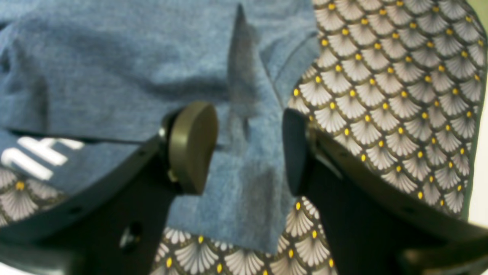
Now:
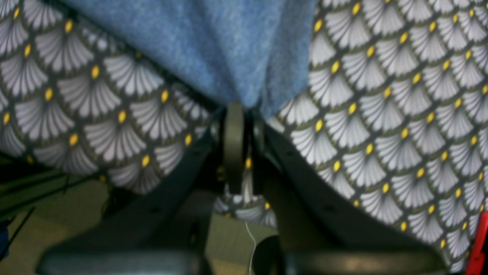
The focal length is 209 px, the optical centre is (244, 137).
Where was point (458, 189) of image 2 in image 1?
out of view
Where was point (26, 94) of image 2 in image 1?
out of view
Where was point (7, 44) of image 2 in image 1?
out of view
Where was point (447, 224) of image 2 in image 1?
out of view
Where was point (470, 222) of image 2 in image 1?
out of view
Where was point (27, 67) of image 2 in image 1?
out of view
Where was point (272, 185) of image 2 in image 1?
on the gripper
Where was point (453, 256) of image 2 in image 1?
out of view
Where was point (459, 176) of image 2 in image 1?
out of view
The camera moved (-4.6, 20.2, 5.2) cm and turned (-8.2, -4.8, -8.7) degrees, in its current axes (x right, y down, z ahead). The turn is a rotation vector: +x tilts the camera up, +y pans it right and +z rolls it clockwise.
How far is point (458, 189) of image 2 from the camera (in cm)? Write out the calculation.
Match in image 1: out of view, so can't triangulate
Estimated depth ≈ 15.0 cm
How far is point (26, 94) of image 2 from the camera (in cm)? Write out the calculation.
Match in image 1: out of view, so can't triangulate
Estimated depth ≈ 11.1 cm
